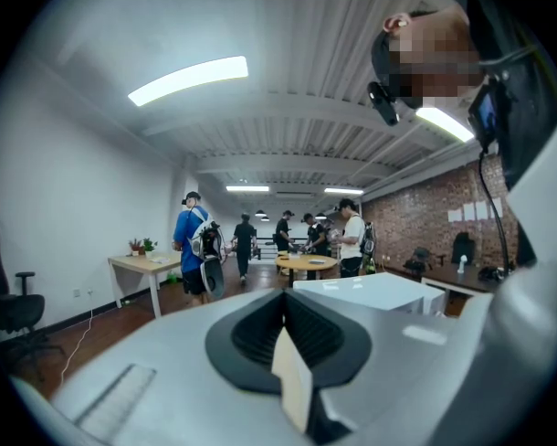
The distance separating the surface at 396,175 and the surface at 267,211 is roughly 415 centimetres.
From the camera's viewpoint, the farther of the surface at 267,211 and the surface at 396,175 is the surface at 267,211.
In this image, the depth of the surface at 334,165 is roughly 284 centimetres.
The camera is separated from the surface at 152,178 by 192 centimetres.
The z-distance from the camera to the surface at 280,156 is 283 centimetres.
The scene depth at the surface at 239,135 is 220 centimetres.
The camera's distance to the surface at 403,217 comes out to 283 centimetres.
